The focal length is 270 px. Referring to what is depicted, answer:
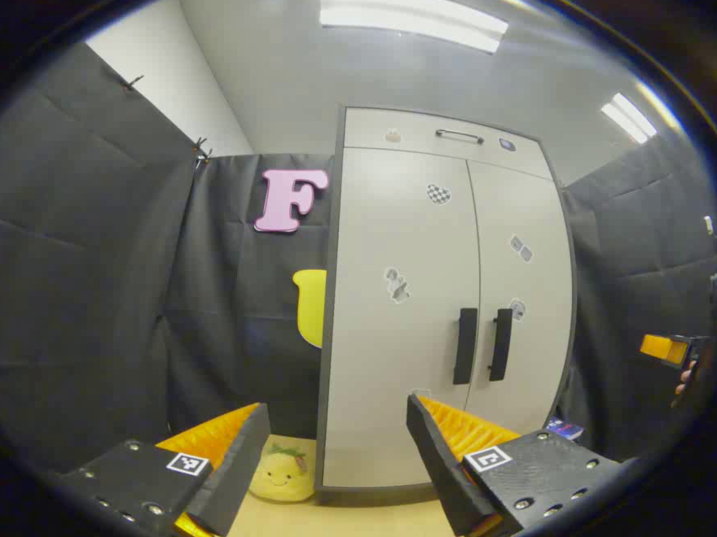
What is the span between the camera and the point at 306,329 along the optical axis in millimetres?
914

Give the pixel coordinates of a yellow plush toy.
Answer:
[281,477]

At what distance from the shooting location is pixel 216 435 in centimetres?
8.7

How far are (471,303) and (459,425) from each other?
1.218ft

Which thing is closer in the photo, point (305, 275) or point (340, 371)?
point (340, 371)

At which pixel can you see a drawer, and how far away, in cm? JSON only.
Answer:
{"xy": [446, 133], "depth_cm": 49.6}

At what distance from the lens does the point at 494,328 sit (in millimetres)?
438

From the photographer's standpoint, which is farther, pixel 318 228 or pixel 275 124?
pixel 275 124

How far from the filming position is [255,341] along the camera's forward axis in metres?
0.883

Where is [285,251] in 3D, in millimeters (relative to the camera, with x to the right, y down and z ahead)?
(-279, -74, 969)

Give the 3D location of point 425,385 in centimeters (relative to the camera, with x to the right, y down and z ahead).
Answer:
(12.5, 23.4, 41.0)

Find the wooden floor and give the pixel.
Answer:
[336, 530]

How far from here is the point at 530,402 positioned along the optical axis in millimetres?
429

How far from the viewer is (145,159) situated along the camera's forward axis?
0.650 metres

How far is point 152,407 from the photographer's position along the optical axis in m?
0.597

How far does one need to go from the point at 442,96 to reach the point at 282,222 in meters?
1.802

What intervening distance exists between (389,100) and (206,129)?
4.866ft

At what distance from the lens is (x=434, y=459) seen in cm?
8.3

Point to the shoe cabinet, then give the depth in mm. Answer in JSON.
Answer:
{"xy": [446, 303], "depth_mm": 436}

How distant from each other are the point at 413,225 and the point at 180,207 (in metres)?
1.007
